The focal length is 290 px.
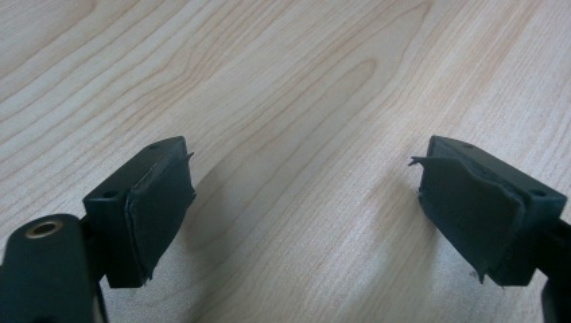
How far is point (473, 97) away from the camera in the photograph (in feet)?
0.387

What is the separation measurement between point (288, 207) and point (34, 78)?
0.392 feet

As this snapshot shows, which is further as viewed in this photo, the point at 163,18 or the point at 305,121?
the point at 163,18

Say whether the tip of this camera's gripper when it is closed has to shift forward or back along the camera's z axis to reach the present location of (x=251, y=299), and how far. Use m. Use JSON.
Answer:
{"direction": "back", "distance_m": 0.024}

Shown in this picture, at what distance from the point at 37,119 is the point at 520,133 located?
0.618ft

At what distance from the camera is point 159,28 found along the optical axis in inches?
5.22

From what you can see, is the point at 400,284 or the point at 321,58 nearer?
the point at 400,284

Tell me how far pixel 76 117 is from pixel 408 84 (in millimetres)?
135

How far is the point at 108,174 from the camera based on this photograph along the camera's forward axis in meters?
0.104

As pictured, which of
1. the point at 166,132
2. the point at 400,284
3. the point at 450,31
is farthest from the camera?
the point at 450,31

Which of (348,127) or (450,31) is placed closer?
(348,127)

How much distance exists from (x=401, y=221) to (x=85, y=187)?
110mm

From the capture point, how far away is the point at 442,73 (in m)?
0.123

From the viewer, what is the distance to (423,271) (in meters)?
0.092

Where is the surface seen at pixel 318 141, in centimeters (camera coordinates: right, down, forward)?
(1.3, -0.7, 11.0)

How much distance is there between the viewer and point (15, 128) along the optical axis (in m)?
0.112

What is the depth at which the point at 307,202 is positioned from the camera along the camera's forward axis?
100 mm

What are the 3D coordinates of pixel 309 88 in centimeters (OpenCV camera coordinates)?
(1.0, -3.0, 11.9)

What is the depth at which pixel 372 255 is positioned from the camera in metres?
0.094

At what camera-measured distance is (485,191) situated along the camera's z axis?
2.60 inches

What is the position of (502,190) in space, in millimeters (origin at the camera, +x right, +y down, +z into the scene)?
(47, 6, 62)

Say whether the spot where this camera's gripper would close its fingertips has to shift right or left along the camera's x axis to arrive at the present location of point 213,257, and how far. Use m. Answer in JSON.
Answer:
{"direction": "left", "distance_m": 0.033}

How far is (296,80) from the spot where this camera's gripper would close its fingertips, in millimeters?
42

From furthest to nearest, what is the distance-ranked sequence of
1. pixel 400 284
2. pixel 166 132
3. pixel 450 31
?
pixel 450 31, pixel 166 132, pixel 400 284

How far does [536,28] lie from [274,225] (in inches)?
5.90

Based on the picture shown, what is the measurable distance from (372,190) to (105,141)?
100 millimetres

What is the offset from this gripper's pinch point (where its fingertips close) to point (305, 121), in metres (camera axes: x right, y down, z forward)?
(-0.003, -0.022, 0.001)
